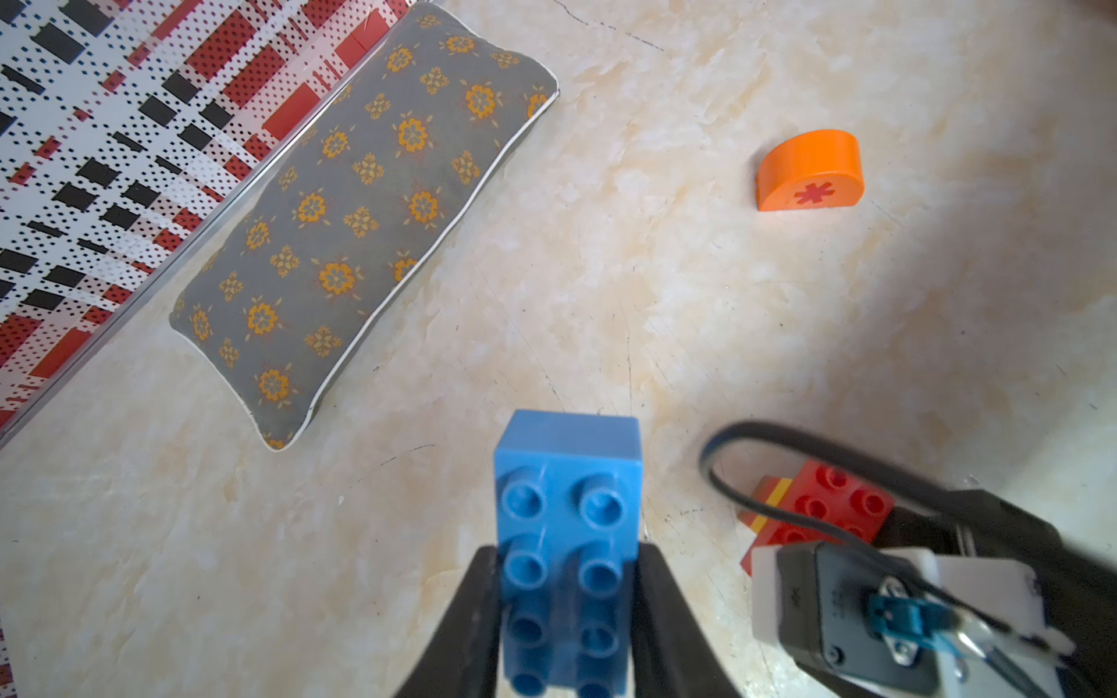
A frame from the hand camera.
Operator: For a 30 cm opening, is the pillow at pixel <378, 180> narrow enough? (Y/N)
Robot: Y
